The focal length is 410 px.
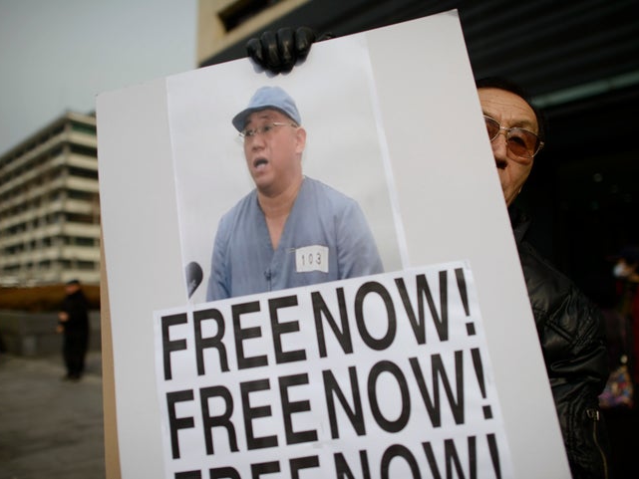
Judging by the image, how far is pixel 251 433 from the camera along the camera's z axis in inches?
35.0

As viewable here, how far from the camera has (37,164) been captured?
63122 mm

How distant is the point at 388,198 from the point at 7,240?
8430 cm

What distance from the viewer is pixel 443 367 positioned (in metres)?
0.87

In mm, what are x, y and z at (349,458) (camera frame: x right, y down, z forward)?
(62, 454, 858)

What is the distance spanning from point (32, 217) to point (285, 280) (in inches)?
2992

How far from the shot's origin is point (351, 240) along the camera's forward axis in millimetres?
942

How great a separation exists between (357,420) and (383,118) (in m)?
0.68

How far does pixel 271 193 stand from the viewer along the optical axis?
1005mm

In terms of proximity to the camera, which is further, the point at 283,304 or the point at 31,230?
the point at 31,230

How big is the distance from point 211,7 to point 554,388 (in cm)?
1051

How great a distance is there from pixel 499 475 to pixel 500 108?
975mm

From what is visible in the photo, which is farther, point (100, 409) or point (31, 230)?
point (31, 230)

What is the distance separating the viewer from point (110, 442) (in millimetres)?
973

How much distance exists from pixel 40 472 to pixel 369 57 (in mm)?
4197

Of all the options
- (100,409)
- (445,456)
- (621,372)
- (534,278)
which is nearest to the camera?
(445,456)

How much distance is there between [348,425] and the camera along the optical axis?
869mm

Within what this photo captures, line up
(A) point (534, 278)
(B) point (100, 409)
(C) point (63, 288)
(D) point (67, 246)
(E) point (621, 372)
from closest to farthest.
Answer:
(A) point (534, 278)
(E) point (621, 372)
(B) point (100, 409)
(C) point (63, 288)
(D) point (67, 246)

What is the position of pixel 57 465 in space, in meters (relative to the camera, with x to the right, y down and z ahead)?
(-2.26, 1.95, 3.58)

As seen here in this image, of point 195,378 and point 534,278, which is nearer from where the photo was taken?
point 195,378

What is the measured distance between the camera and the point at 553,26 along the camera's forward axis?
4476 millimetres

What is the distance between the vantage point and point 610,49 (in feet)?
15.2

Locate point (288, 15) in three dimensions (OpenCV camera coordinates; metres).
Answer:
(-0.47, -3.41, 6.31)
